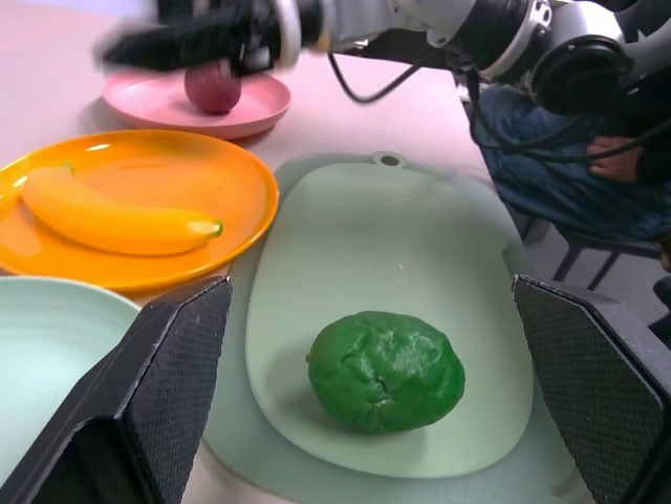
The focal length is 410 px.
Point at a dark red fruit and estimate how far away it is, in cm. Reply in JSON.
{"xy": [212, 86], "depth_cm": 42.4}
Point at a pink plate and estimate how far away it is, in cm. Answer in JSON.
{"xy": [158, 102], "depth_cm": 45.1}
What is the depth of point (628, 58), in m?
0.28
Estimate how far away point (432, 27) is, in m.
0.28
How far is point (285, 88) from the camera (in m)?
0.47
